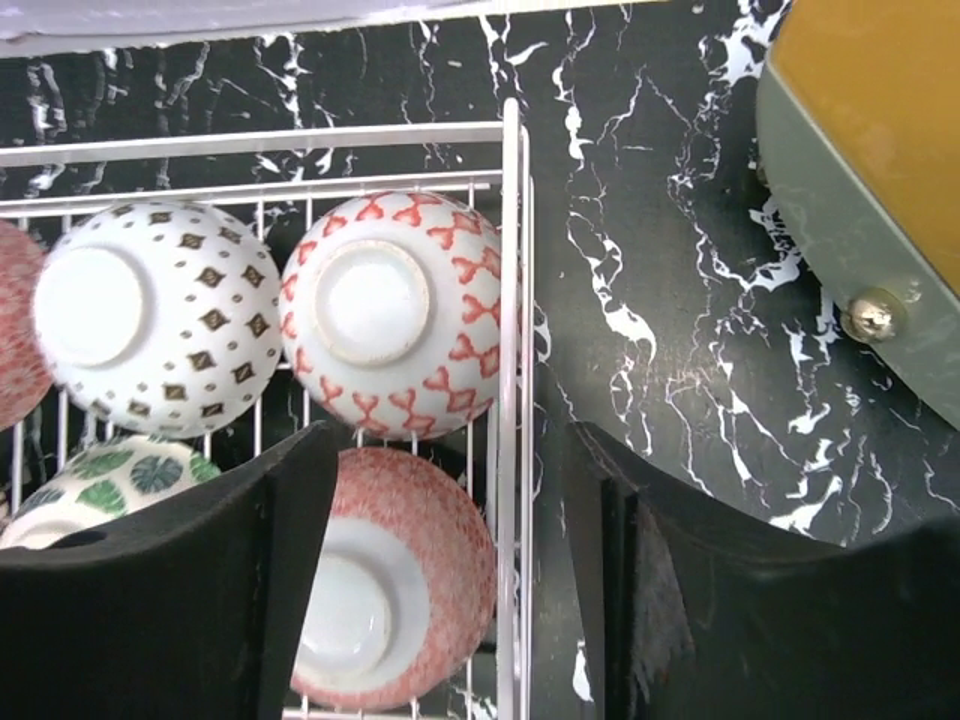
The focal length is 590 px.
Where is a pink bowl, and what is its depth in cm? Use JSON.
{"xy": [24, 378], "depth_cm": 28.4}
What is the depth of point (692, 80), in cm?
31.2
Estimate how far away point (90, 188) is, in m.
0.351
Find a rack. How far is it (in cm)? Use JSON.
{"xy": [512, 413], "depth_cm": 17.7}
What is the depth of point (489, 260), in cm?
24.3
